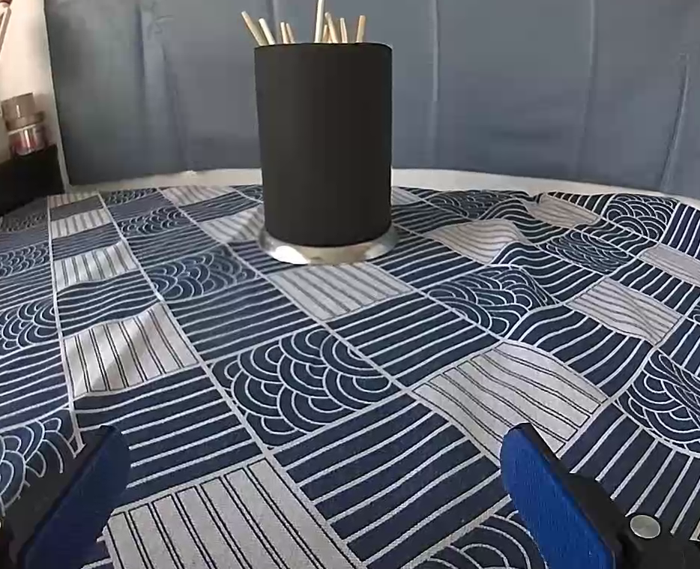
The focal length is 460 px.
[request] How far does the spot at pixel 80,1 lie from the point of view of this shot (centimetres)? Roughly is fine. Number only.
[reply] 51
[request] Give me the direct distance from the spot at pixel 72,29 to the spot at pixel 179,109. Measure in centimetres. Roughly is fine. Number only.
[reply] 24
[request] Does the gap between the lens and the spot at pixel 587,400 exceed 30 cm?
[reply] no
